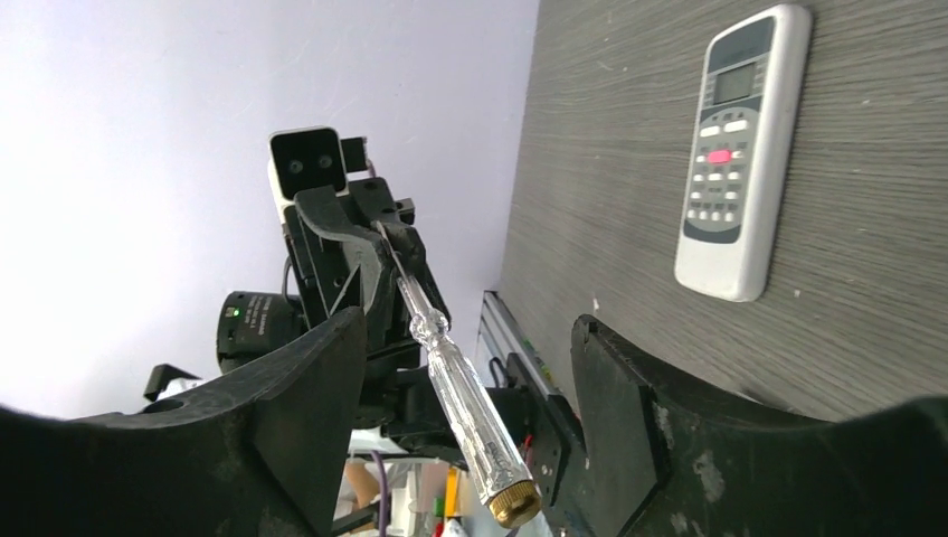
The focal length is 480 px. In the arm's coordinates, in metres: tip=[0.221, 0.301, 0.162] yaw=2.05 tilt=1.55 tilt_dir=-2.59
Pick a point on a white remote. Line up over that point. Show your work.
White remote: pixel (755, 56)
Where the gripper would land: (866, 365)
Offset right in the image ≈ 0.036 m, after correcting for the viewing angle (in raw pixels, the point is left of the landing spot)
Offset up in the image ≈ 0.132 m
Image right, in the arm's axes = (cos(yaw), sin(yaw)) = (cos(2.05), sin(2.05)) = (-0.461, 0.887)
Image up, in the arm's axes = (-sin(yaw), cos(yaw)) = (-0.887, -0.461)
Move = offset right × image right + offset up × image up = 0.036 × (-0.461, 0.887) + 0.132 × (-0.887, -0.461) = (-0.134, -0.029) m
Target = tip + move = (0.221, 0.301) + (-0.134, -0.029) = (0.087, 0.272) m
Length of the move = √((-0.134)² + (-0.029)²) = 0.137 m
Lined up to begin with (within 0.02 m)? 0.137 ≥ 0.02, so no
